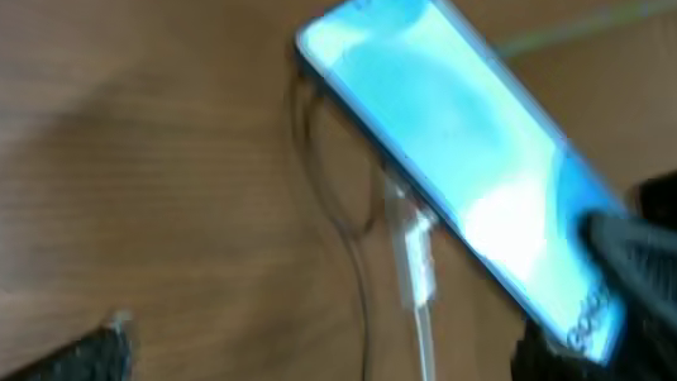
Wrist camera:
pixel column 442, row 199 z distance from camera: 139 mm
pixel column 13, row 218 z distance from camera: 179 mm
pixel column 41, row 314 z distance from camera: 181 mm
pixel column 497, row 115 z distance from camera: 158 mm
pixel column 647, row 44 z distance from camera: 783 mm
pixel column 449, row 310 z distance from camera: 705 mm
